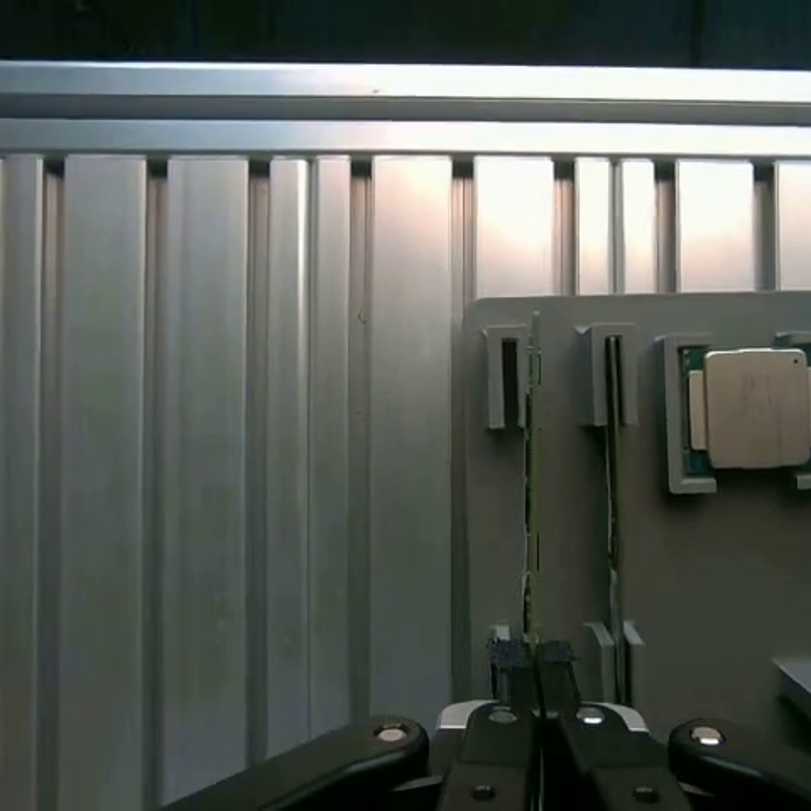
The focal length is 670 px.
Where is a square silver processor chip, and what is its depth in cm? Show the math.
Location: (757, 387)
Endpoints: (755, 348), (760, 467)
Apparent span = √((760 - 755)² + (467 - 348)²) = 119 px
True span ≈ 4.3 cm
Distance = focal length × true span / apparent span = 670 × 4.3 / 119 = 24.2 cm
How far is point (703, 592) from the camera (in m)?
0.251
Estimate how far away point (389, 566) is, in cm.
25.4
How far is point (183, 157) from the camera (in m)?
0.258
